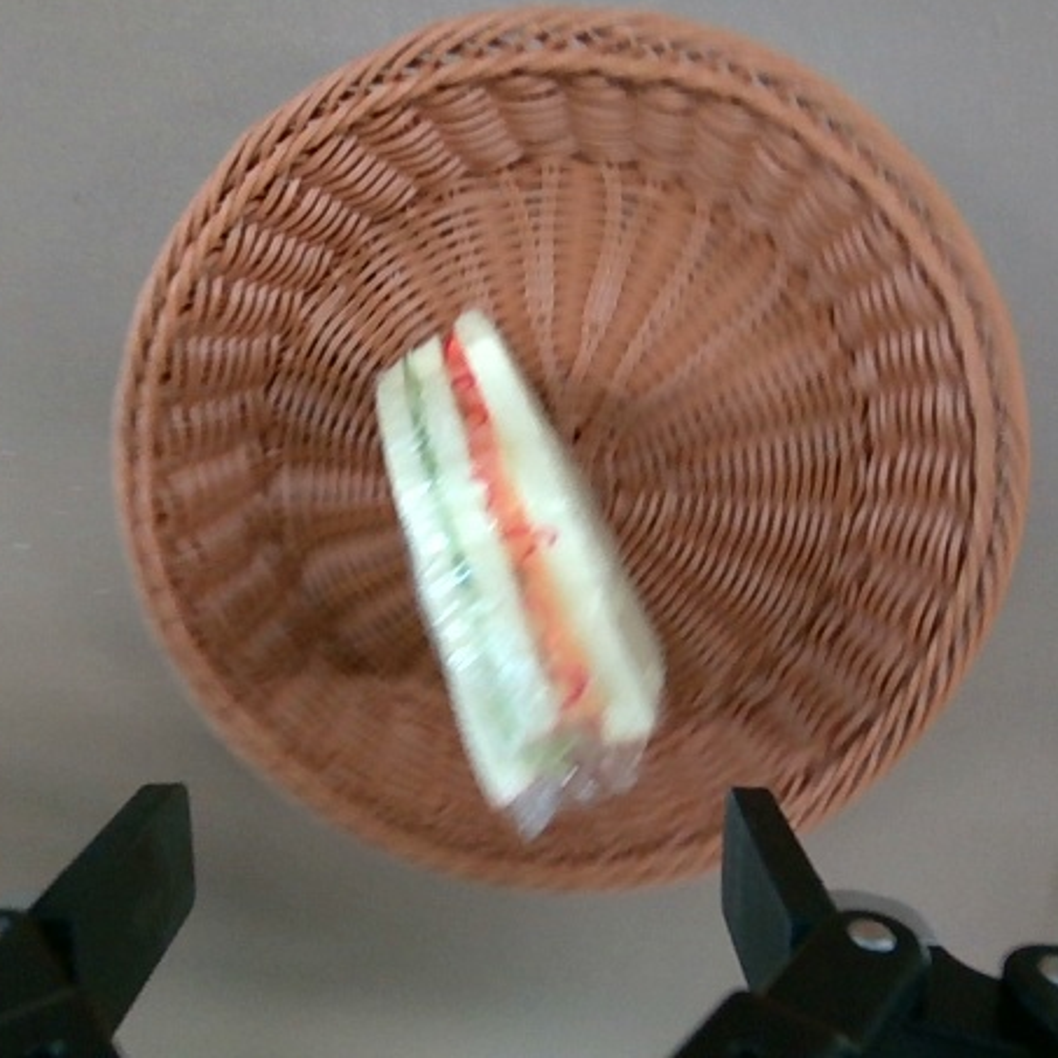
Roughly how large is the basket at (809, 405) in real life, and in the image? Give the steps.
True span ≈ 28.7 cm
Opposite edges: (117, 449), (1026, 449)
Span in pixels = 1026 - 117 = 909 px
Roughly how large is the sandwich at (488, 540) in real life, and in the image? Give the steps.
True span ≈ 15.6 cm
Opposite edges: (404, 356), (606, 795)
Span in pixels = sqrt((606 - 404)^2 + (795 - 356)^2) = 483 px
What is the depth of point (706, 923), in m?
0.40
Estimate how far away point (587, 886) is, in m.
0.33
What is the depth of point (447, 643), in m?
0.26
